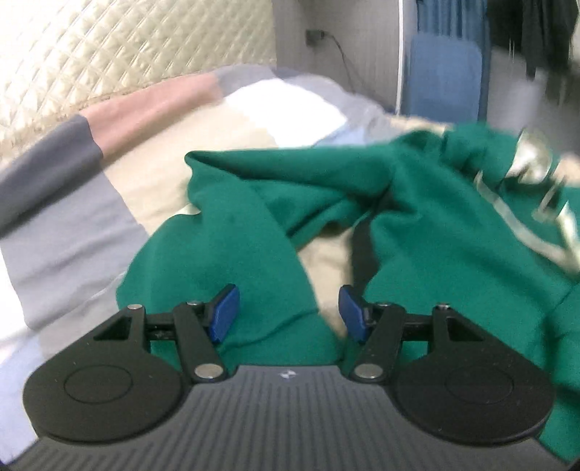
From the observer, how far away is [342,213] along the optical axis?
23.7 cm

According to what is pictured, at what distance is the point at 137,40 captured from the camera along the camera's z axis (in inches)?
17.90

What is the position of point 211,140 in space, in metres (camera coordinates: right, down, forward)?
(-0.114, -0.126, 0.366)

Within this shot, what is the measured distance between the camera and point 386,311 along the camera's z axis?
0.303 ft

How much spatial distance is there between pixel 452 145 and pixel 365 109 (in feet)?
0.840

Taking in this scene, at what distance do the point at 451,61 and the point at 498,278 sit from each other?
4.318ft

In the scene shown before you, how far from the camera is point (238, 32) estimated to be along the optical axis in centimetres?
74.3

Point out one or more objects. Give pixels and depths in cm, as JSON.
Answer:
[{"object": "quilted cream headboard", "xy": [108, 47], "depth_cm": 39.6}, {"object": "blue panel", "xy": [444, 75], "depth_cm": 101.0}]

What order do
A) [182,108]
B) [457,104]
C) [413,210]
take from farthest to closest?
1. [457,104]
2. [182,108]
3. [413,210]

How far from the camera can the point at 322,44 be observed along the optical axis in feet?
3.920

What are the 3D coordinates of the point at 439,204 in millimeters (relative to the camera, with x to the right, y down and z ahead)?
(132, -20, 213)

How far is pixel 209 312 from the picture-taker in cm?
9.8

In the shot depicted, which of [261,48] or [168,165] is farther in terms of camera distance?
[261,48]

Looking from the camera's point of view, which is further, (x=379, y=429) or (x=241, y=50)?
(x=241, y=50)

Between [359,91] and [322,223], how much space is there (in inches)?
50.55

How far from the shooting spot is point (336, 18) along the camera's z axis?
1.080 metres

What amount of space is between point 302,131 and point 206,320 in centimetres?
38.2

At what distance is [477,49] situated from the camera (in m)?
0.855
